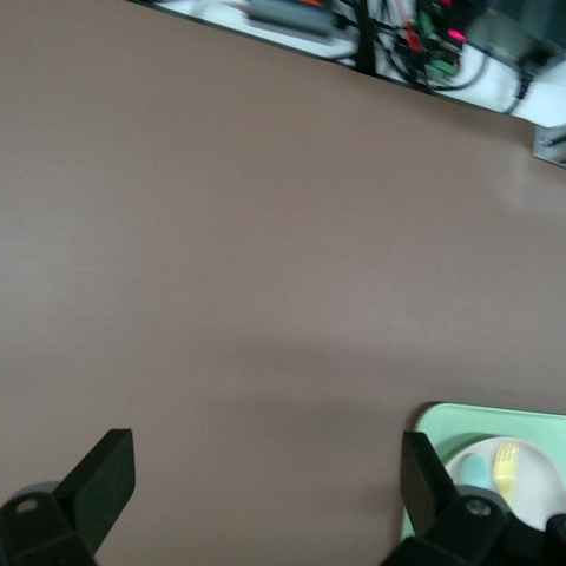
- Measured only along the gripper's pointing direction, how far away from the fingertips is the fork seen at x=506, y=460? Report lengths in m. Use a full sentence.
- Along the tool axis, the fork seen at x=506, y=460 sits beyond the tool tip by 0.334 m.
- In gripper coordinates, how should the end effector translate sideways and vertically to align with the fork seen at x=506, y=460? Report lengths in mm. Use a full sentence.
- The sideways and vertical offset from the gripper's axis to the fork seen at x=506, y=460 is 247 mm to the right and 162 mm down.
